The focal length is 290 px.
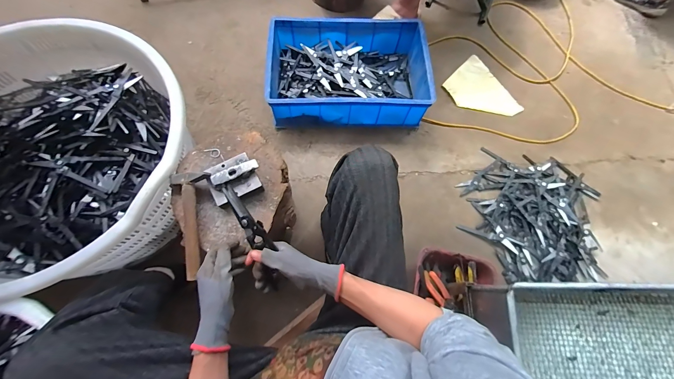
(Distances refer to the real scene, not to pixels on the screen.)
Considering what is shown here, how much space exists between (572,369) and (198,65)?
4.708ft

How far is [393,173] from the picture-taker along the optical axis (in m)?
0.481

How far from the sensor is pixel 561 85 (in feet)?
3.634

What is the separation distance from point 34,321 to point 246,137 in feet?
1.621

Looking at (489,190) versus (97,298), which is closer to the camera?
(97,298)

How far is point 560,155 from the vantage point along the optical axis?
3.255 feet

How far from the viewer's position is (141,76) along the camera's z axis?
31.30 inches

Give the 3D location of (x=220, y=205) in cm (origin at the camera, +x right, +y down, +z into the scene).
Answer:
(-23.1, 3.1, 57.3)

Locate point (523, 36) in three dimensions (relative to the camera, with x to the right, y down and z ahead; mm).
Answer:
(771, -633, 1194)

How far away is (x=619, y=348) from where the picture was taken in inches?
25.20

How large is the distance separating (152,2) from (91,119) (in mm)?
782

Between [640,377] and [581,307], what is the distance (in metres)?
0.174

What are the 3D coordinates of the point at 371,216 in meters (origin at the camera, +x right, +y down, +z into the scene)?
(0.057, 0.043, 0.472)

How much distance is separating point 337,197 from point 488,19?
121.7 centimetres

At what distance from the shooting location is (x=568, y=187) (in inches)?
37.23

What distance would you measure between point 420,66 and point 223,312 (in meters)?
0.924

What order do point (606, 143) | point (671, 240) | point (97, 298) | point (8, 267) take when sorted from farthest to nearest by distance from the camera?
1. point (606, 143)
2. point (671, 240)
3. point (8, 267)
4. point (97, 298)

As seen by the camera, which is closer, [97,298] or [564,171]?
[97,298]

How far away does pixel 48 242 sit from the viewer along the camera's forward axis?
672 millimetres

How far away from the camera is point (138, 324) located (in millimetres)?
458

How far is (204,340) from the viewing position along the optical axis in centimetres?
42.4

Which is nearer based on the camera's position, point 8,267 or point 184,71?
point 8,267

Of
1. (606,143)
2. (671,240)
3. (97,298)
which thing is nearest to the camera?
(97,298)
